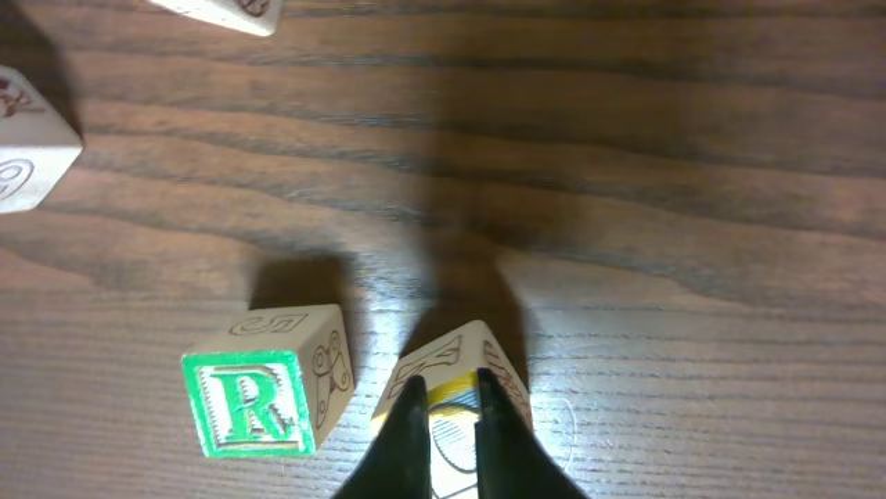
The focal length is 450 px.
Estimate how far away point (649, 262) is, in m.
0.116
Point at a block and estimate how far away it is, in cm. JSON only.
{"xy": [269, 372], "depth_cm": 10.3}
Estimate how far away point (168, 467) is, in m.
0.151
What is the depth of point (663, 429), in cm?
12.5
